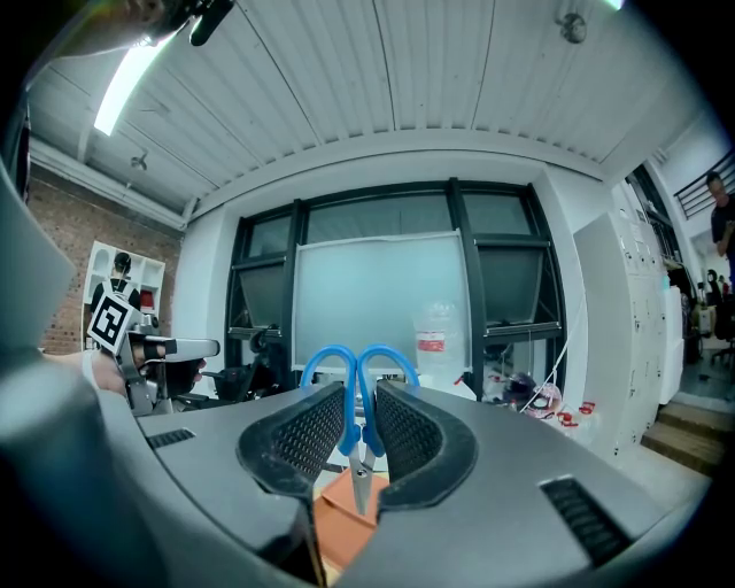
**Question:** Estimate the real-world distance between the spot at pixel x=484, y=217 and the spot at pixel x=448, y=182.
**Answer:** 51 centimetres

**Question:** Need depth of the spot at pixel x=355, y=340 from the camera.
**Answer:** 151 centimetres

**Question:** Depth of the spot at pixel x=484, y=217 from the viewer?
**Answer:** 149 centimetres

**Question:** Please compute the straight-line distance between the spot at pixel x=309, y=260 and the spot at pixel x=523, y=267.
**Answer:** 209 centimetres

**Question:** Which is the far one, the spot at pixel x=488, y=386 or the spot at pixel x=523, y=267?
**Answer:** the spot at pixel x=488, y=386

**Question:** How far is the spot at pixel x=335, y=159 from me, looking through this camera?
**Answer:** 136 centimetres

